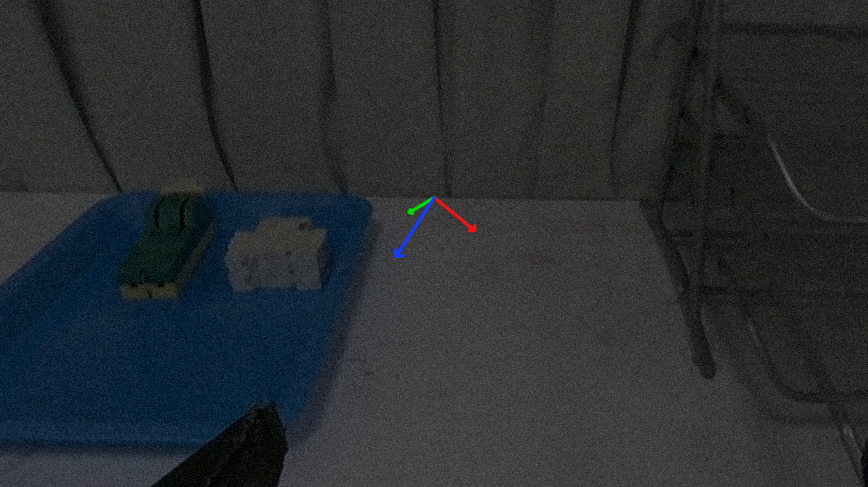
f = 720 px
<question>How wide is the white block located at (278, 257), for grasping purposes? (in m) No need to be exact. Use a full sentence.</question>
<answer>Measured across, the white block located at (278, 257) comes to 0.08 meters.</answer>
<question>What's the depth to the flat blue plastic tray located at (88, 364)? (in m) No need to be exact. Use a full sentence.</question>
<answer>The range from the camera to the flat blue plastic tray located at (88, 364) is 0.51 meters.</answer>
